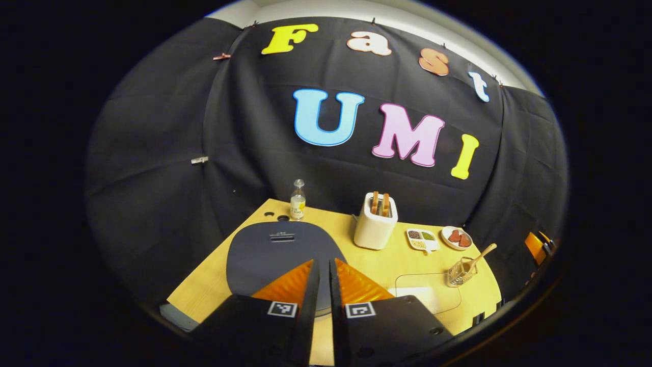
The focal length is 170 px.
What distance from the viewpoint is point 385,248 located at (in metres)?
0.565

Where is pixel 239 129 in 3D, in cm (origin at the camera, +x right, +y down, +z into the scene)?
(-45.0, -34.1, 70.8)

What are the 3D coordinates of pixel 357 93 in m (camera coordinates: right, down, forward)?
(0.145, -0.492, 0.629)

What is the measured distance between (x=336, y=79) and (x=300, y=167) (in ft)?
1.730

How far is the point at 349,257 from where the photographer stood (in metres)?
0.508

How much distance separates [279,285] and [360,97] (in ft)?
2.605

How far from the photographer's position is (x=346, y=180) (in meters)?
0.778

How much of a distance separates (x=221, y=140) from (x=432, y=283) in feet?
3.839

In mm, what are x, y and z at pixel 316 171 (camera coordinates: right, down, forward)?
(-50, -88, 776)

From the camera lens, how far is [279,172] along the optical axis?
0.780m

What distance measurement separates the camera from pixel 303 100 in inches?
26.06

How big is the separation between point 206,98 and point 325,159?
0.777 meters

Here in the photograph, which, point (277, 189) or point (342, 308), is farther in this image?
point (277, 189)

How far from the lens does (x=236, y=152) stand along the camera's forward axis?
29.89 inches

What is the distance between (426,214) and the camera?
79.3 centimetres

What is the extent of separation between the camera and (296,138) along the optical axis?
2.411 ft

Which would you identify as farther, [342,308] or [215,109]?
[215,109]

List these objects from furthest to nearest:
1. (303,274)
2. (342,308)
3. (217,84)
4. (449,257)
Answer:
(217,84) → (449,257) → (303,274) → (342,308)

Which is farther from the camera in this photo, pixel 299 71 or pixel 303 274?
pixel 299 71

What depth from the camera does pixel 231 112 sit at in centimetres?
67.5

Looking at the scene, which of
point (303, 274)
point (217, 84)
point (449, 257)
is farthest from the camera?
point (217, 84)

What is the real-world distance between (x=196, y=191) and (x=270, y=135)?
54.9 cm

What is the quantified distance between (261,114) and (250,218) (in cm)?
56.6
